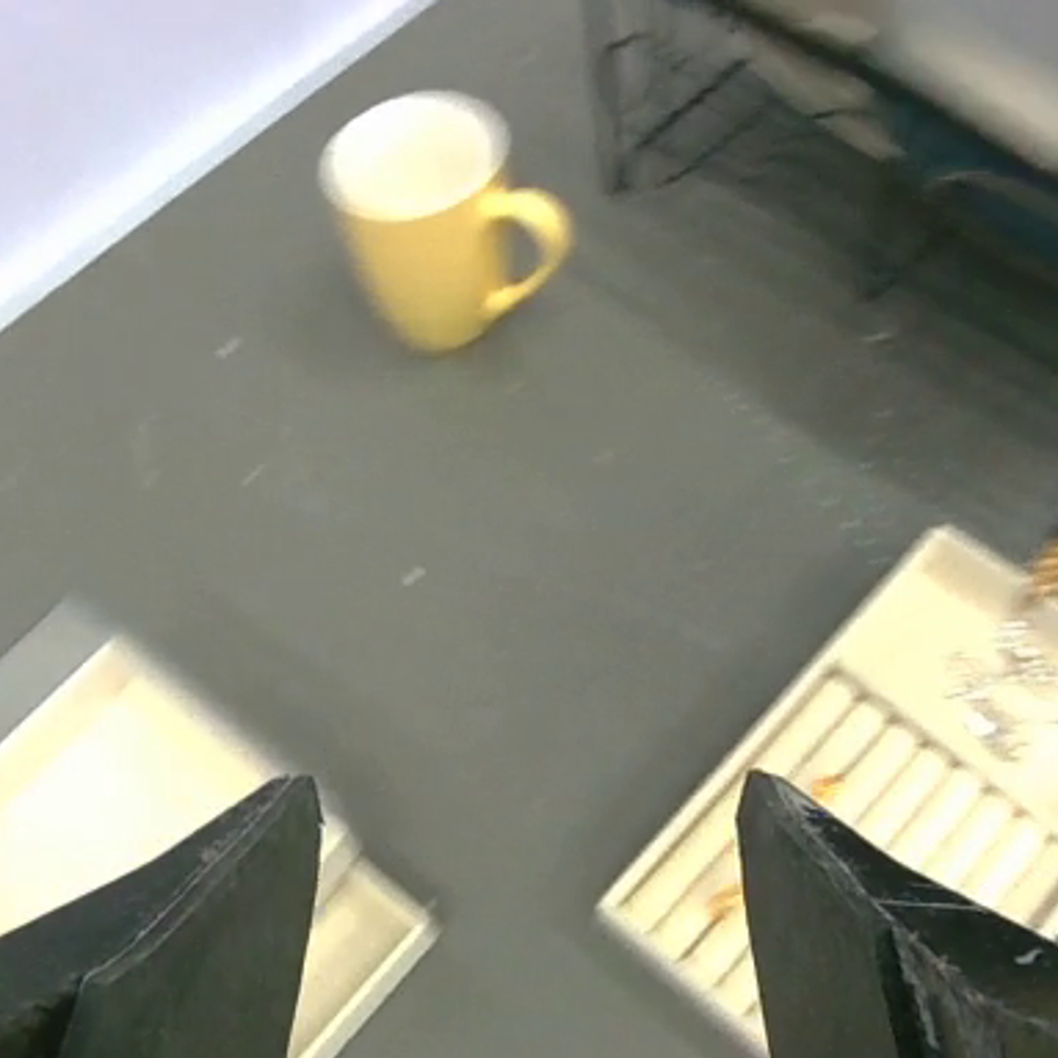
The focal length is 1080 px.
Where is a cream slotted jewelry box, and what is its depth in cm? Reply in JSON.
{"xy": [1020, 830], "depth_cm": 42.8}
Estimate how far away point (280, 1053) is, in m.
0.13
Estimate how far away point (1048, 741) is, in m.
0.45
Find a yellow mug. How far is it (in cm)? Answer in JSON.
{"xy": [412, 178], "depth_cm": 52.1}
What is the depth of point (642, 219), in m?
0.61
